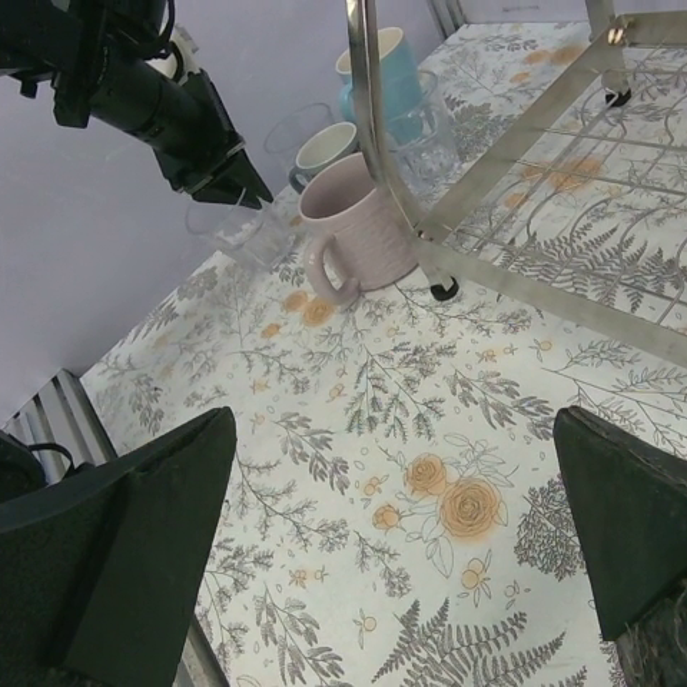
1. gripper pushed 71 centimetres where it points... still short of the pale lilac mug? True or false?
false
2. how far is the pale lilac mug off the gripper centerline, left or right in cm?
3.3 centimetres left.
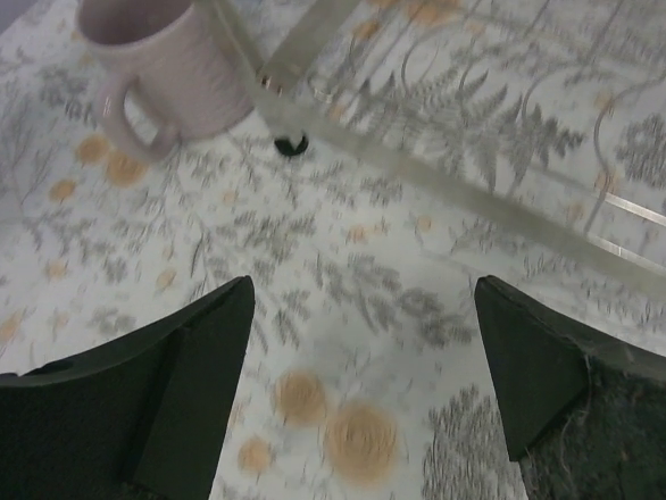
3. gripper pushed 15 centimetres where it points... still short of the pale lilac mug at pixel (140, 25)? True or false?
true
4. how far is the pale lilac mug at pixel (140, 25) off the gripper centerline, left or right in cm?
16.5 centimetres left.
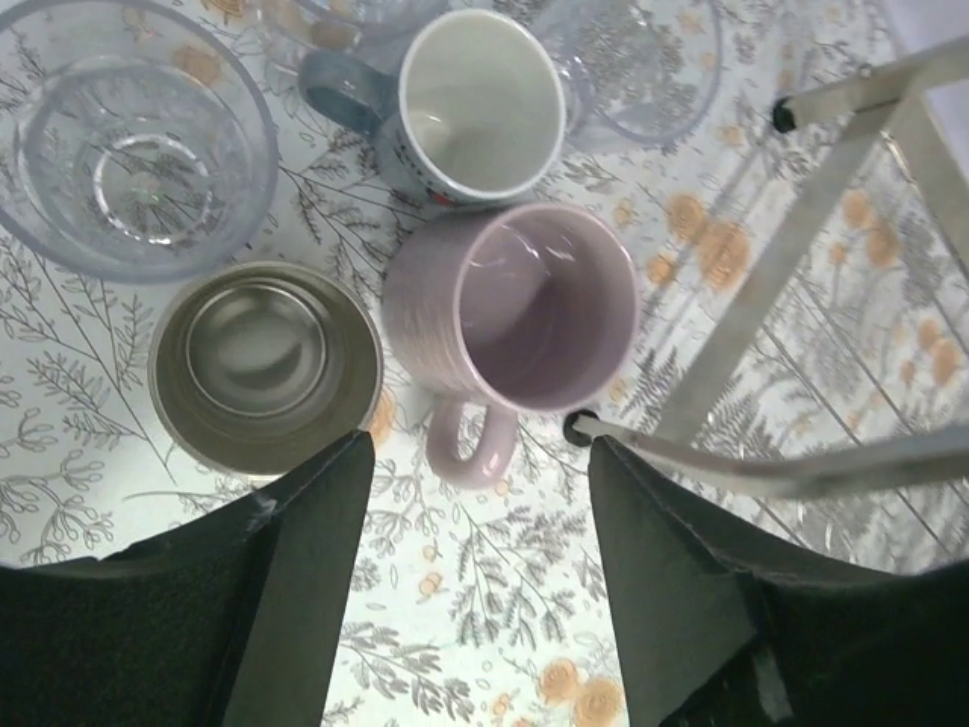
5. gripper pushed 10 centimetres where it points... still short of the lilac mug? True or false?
true
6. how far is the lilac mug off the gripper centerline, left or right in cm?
1.8 centimetres right.
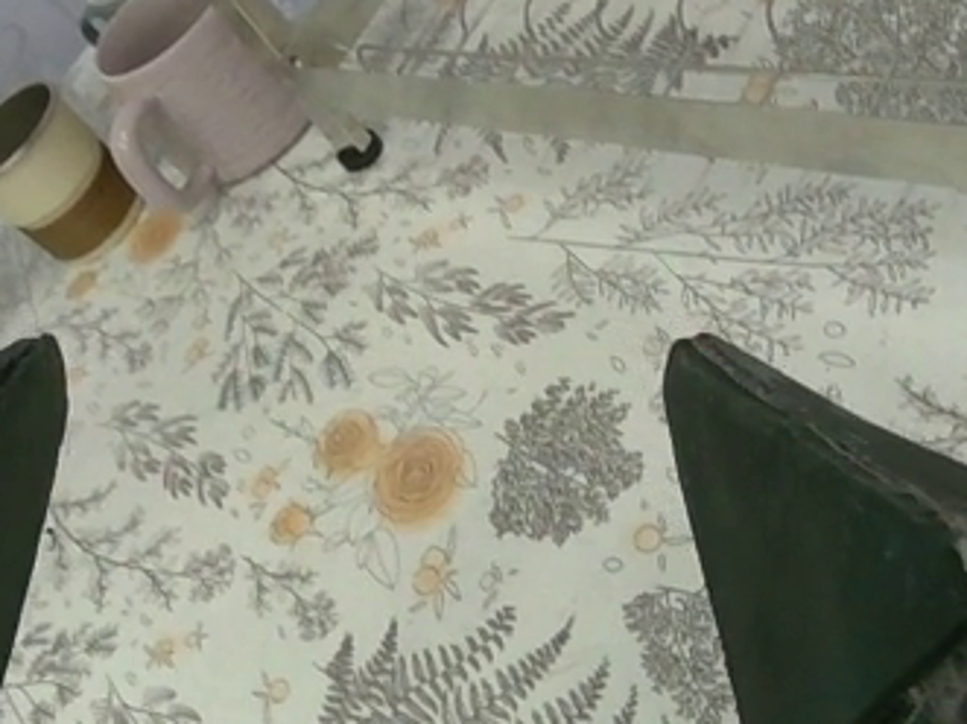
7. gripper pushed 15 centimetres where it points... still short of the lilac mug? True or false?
true
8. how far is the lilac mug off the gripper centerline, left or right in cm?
8.4 centimetres left.
